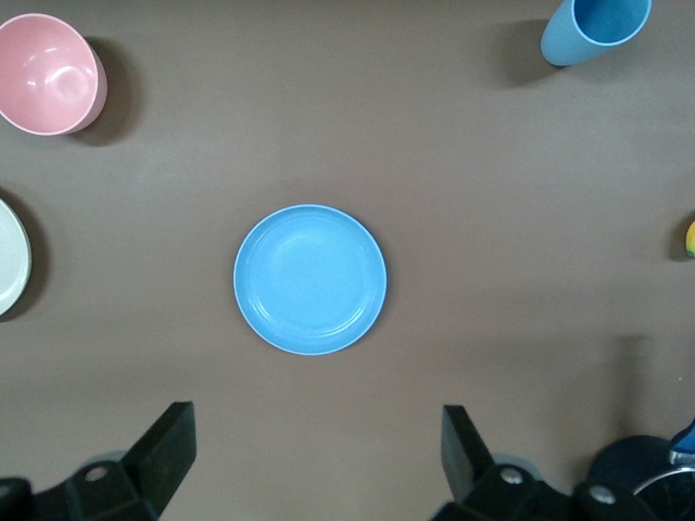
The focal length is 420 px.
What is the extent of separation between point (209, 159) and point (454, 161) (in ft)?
1.060

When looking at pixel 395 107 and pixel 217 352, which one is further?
pixel 217 352

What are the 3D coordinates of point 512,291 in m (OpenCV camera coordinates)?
(0.220, 0.040, 0.569)

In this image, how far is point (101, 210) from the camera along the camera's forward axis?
56.7 cm

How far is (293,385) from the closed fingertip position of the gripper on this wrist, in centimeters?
45.1

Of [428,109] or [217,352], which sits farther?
[217,352]

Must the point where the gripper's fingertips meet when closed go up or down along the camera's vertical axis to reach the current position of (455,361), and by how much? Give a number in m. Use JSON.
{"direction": "down", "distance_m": 0.079}

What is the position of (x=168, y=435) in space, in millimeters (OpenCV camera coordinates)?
(-56, 54, 129)

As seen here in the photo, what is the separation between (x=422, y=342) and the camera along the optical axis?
1.907 ft

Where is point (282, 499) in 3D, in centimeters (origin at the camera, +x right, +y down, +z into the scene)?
(-10.0, 35.2, 61.8)

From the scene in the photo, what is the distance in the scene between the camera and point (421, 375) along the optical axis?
58.8 centimetres

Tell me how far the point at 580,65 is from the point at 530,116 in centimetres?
8.7

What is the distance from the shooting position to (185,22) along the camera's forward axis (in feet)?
1.749

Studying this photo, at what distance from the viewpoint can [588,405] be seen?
588mm

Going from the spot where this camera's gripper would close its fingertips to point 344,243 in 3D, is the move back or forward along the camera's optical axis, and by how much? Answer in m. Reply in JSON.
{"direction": "forward", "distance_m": 0.394}

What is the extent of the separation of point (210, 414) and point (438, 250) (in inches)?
15.70

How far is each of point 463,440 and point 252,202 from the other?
487mm

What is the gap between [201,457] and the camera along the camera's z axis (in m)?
0.612

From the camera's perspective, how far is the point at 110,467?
108 mm

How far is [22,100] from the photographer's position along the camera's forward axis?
1.739 feet

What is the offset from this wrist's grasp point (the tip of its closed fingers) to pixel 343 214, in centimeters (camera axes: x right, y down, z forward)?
(0.2, -12.1, 37.5)

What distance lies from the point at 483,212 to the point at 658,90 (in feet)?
0.872

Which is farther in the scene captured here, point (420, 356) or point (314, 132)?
point (420, 356)

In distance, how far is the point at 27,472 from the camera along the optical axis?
2.036 ft

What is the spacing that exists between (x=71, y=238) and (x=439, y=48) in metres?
0.553
